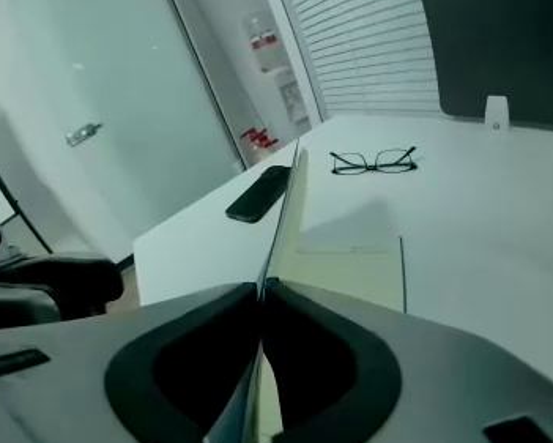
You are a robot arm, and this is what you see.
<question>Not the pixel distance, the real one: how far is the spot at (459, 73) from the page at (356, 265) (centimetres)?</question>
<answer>About 35.2 cm apart.</answer>
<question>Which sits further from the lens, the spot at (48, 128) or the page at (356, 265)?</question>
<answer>The spot at (48, 128).</answer>
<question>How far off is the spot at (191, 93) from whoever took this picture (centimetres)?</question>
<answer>Close to 122.7 cm.</answer>
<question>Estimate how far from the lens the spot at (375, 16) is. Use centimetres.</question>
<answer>Around 35.3 cm.</answer>
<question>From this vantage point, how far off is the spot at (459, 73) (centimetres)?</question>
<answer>I'd say 28.5 cm.</answer>
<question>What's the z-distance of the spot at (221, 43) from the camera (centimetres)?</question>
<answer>Its depth is about 137.6 cm.</answer>
